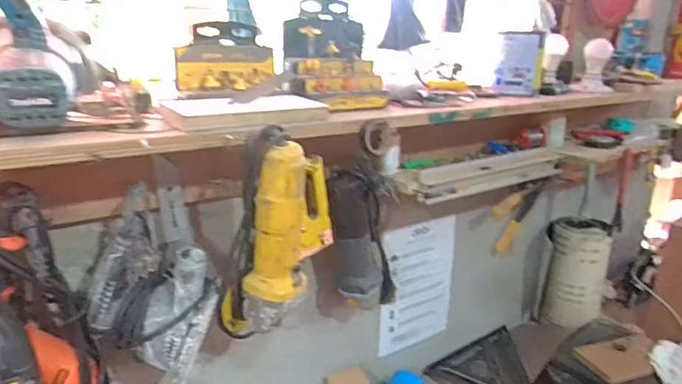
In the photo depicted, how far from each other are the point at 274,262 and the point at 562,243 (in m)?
0.839

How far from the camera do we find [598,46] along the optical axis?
1.035 m

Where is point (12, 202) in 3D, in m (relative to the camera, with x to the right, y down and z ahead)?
(-0.356, 0.012, 0.510)

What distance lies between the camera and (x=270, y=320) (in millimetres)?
622

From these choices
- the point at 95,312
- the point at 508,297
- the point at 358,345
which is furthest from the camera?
the point at 508,297

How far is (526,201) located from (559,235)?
0.167m

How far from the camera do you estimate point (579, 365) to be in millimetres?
1056

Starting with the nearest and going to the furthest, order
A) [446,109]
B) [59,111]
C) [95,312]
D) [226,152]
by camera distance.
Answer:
[59,111]
[95,312]
[226,152]
[446,109]

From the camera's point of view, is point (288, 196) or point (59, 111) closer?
point (59, 111)

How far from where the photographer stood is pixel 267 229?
58.3 cm

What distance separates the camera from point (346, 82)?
2.411 ft

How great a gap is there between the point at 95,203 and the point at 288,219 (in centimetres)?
25.0

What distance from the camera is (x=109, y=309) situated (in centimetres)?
57.9

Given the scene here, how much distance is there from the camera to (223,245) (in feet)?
2.341

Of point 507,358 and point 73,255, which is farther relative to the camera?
point 507,358

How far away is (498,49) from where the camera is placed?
97.8 centimetres

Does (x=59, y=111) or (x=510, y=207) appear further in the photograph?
(x=510, y=207)

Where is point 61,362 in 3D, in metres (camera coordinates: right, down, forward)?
(-0.328, 0.201, 0.553)

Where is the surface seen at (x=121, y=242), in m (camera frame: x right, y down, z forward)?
(-0.268, 0.062, 0.574)

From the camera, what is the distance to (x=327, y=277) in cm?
88.6

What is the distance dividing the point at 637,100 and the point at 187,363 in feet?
3.674

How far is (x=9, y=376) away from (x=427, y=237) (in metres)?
0.738

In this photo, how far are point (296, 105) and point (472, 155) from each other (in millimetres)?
456
